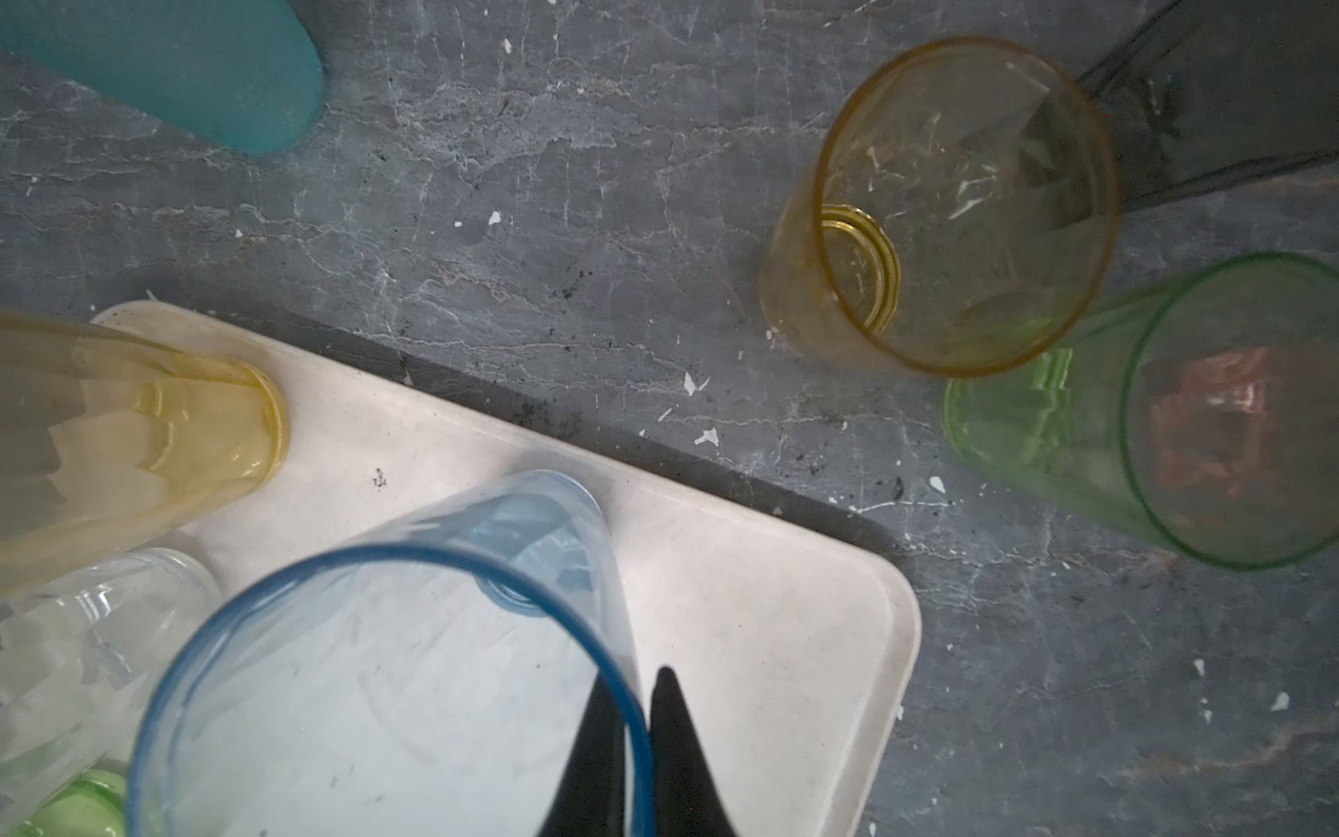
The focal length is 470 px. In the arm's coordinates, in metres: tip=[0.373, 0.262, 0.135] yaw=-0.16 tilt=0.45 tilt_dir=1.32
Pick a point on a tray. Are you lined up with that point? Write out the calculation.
Tray: at (778, 617)
Spot straight below the gripper: (636, 534)
Error right in the picture ≈ 0.067 m
Error up in the picture ≈ -0.037 m
Picture right, in the arm's axes = (cos(yaw), sin(yaw)) = (cos(-0.16), sin(-0.16)) = (0.987, -0.159)
Picture up, in the arm's axes = (-sin(yaw), cos(yaw)) = (0.159, 0.987)
Move = error right × picture right + error up × picture up = 0.067 × (0.987, -0.159) + (-0.037) × (0.159, 0.987) = (0.060, -0.047) m
Target = tip + move = (0.373, 0.262) + (0.060, -0.047) = (0.433, 0.215) m
Distance to move = √(0.060² + (-0.047)²) = 0.076 m
Lined up (within 0.02 m)? 0.076 ≥ 0.02, so no
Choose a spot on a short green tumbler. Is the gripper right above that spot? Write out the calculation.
Short green tumbler: at (1113, 416)
Spot straight below the gripper: (636, 534)
Error right in the picture ≈ 0.131 m
Error up in the picture ≈ 0.053 m
Picture right, in the arm's axes = (cos(yaw), sin(yaw)) = (cos(-0.16), sin(-0.16)) = (0.987, -0.159)
Picture up, in the arm's axes = (-sin(yaw), cos(yaw)) = (0.159, 0.987)
Move = error right × picture right + error up × picture up = 0.131 × (0.987, -0.159) + 0.053 × (0.159, 0.987) = (0.138, 0.031) m
Target = tip + move = (0.373, 0.262) + (0.138, 0.031) = (0.511, 0.293) m
Distance to move = √(0.138² + 0.031²) = 0.141 m
Lined up (within 0.02 m)? 0.141 ≥ 0.02, so no
